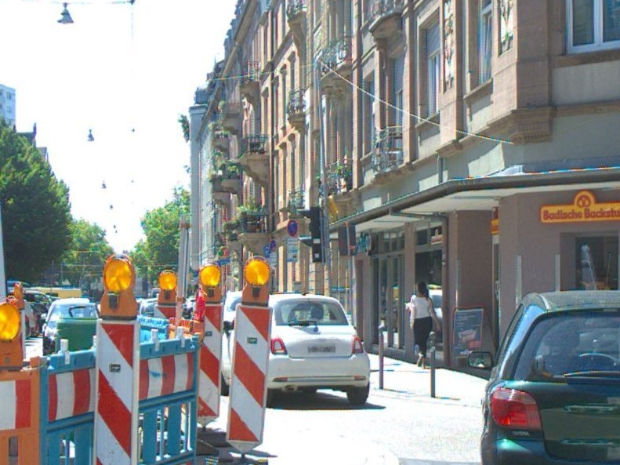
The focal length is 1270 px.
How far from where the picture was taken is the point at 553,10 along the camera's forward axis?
20922 millimetres

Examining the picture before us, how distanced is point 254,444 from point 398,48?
21.8 m

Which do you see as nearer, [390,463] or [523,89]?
[390,463]

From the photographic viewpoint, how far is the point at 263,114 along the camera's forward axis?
240ft

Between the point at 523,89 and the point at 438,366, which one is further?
the point at 438,366

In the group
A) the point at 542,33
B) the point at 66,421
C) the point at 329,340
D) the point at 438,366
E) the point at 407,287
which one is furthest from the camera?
the point at 407,287

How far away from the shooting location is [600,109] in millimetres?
20364

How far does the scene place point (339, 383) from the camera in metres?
16.8

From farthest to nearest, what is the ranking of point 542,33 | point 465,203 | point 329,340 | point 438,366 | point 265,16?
1. point 265,16
2. point 438,366
3. point 465,203
4. point 542,33
5. point 329,340

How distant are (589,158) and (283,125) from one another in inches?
1601

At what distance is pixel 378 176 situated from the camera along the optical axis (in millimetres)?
36070

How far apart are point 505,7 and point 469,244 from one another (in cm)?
448

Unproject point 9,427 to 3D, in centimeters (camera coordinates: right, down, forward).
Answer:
(-162, 101, 682)

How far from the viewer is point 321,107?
46625mm

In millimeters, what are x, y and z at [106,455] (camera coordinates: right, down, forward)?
(-1273, 1328, 7890)

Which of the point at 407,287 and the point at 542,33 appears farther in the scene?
the point at 407,287

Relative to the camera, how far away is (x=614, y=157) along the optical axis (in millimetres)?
20278

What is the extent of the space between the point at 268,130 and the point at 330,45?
80.8 feet

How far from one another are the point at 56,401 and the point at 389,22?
2592 centimetres

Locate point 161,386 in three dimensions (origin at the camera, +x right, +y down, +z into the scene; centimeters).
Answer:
(-90, 89, 765)

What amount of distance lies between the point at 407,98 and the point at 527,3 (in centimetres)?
1071

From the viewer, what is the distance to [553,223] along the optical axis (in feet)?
68.2

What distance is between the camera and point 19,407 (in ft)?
22.5
